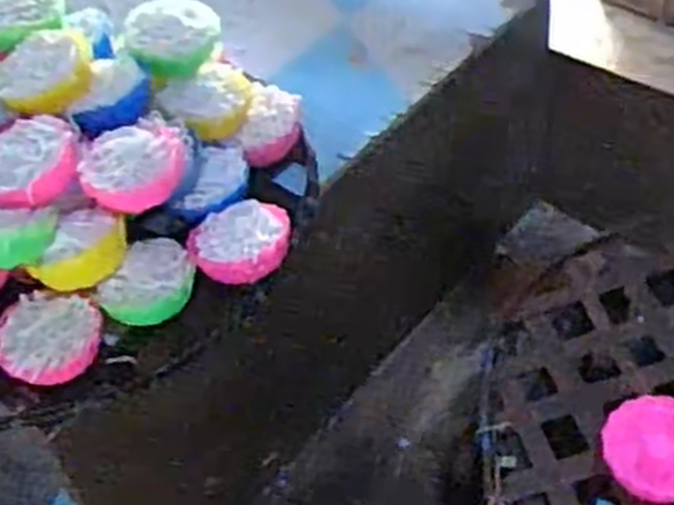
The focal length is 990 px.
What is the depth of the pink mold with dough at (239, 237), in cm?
60.0
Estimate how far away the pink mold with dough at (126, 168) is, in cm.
57.7
